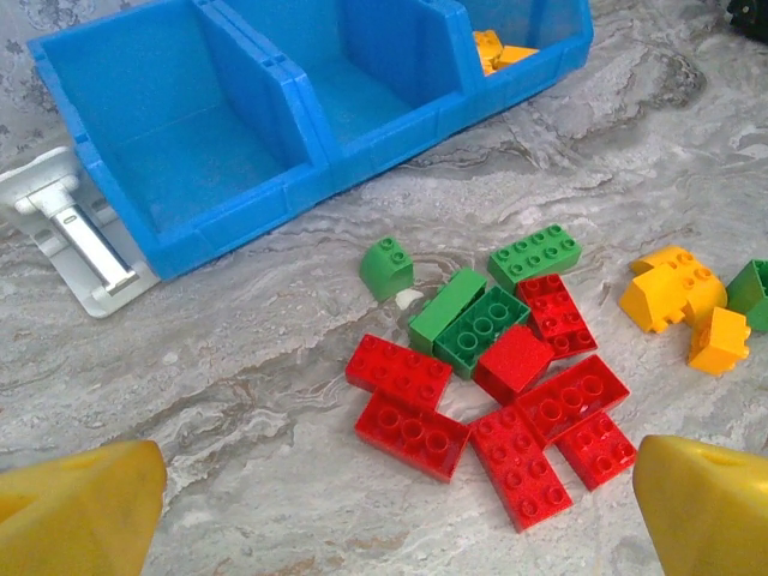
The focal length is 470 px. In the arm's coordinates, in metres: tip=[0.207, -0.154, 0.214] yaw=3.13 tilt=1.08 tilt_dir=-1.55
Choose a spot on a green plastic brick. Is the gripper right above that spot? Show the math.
Green plastic brick: pixel (497, 311)
Going straight down, the gripper lands at: (416, 572)
Offset right in the image ≈ 0.060 m
Offset up in the image ≈ 0.158 m
Image right, in the arm's axes = (cos(yaw), sin(yaw)) = (cos(3.13), sin(3.13)) = (-1.000, 0.012)
Image up, in the arm's axes = (-sin(yaw), cos(yaw)) = (-0.012, -1.000)
Move = offset right × image right + offset up × image up = 0.060 × (-1.000, 0.012) + 0.158 × (-0.012, -1.000) = (-0.062, -0.157) m
Goal = tip + move = (0.207, -0.154) + (-0.062, -0.157) = (0.145, -0.311) m
Distance to move = √((-0.062)² + (-0.157)²) = 0.169 m
Lined up (within 0.02 m)? 0.169 ≥ 0.02, so no
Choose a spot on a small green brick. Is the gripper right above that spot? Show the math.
Small green brick: pixel (388, 264)
Going straight down, the gripper lands at: (416, 572)
Offset right in the image ≈ -0.016 m
Offset up in the image ≈ 0.192 m
Image right, in the arm's axes = (cos(yaw), sin(yaw)) = (cos(3.13), sin(3.13)) = (-1.000, 0.012)
Image up, in the arm's axes = (-sin(yaw), cos(yaw)) = (-0.012, -1.000)
Move = offset right × image right + offset up × image up = -0.016 × (-1.000, 0.012) + 0.192 × (-0.012, -1.000) = (0.014, -0.192) m
Goal = tip + move = (0.207, -0.154) + (0.014, -0.192) = (0.221, -0.346) m
Distance to move = √(0.014² + (-0.192)²) = 0.193 m
Lined up (within 0.02 m)? 0.193 ≥ 0.02, so no
